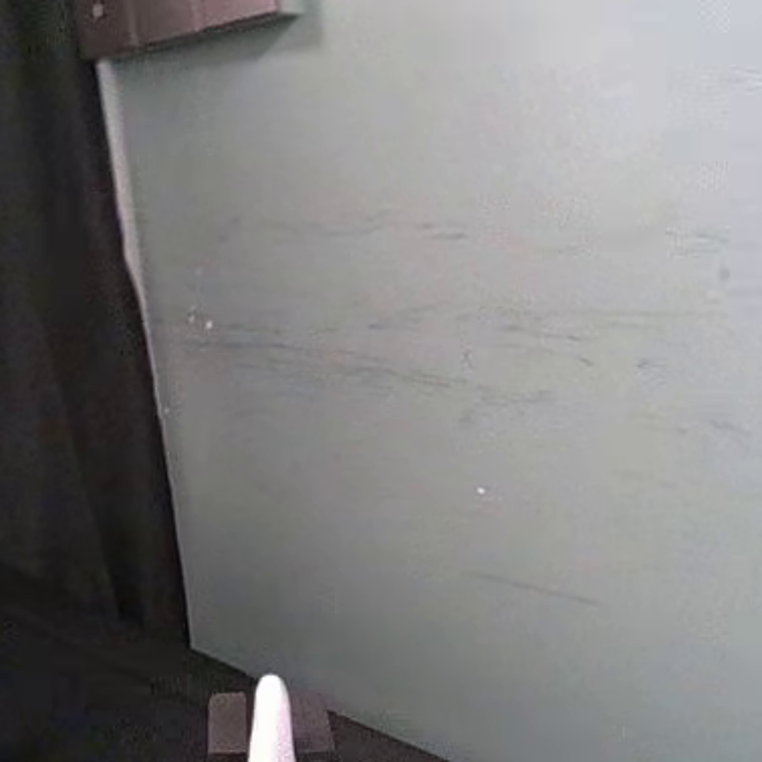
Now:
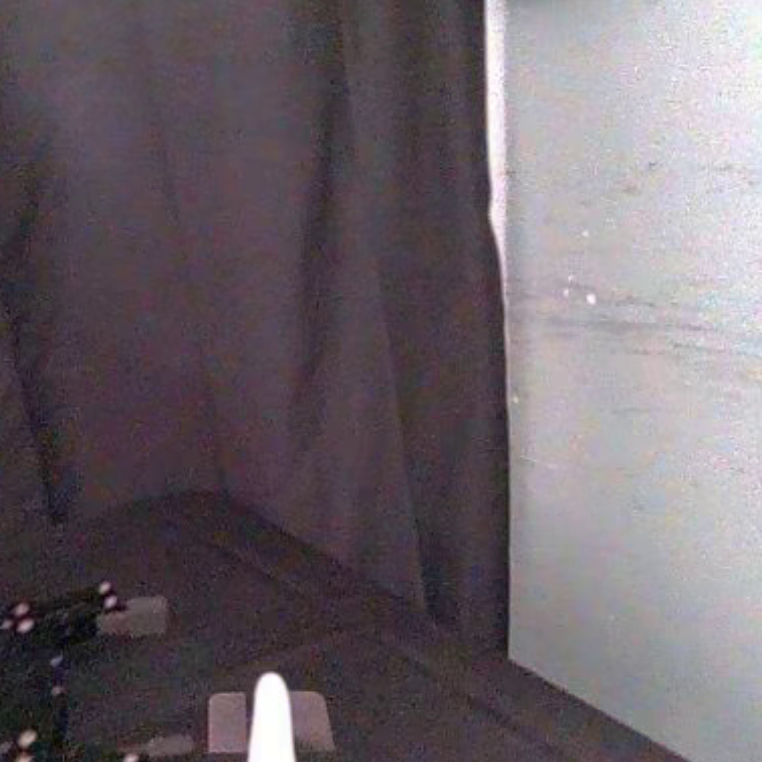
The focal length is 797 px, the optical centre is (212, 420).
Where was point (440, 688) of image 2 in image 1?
[88, 660]
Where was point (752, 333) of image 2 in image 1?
[315, 349]
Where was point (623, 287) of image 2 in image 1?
[229, 314]
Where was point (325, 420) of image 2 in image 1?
[4, 443]
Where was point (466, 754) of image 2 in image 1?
[103, 707]
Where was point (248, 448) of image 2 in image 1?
out of view
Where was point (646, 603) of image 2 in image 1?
[277, 564]
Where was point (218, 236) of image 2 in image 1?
out of view
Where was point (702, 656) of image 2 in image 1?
[317, 598]
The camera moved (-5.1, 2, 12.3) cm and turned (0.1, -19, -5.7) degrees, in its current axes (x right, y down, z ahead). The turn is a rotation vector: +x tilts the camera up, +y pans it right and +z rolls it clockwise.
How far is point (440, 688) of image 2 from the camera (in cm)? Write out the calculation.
In image 1: (88, 660)
Lens distortion: small
Without the rotation = (88, 660) rotated by (-0.1, 19, 5.7) degrees = (331, 661)
Disparity in x = 331 − 440 = -109 px
Pixels from centre = 331 − 212 = 119 px
Depth = (focal length × move right − pixels from centre × move ahead) ÷ disparity = (797 × (-5.1) − 119 × 12.3) ÷ (-109) = (-4064.7 − 1463.7) ÷ (-109) = -5528.4 ÷ (-109) = 50.7 cm
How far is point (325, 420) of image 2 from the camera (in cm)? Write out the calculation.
In image 1: (4, 443)
Lens distortion: small
Without the rotation = (4, 443) rotated by (-0.1, 19, 5.7) degrees = (271, 437)
Disparity in x = 271 − 325 = -54 px
Pixels from centre = 271 − 212 = 59 px
Depth = (focal length × move right − pixels from centre × move ahead) ÷ disparity = (797 × (-5.1) − 59 × 12.3) ÷ (-54) = (-4064.7 − 725.7) ÷ (-54) = -4790.4 ÷ (-54) = 88.7 cm
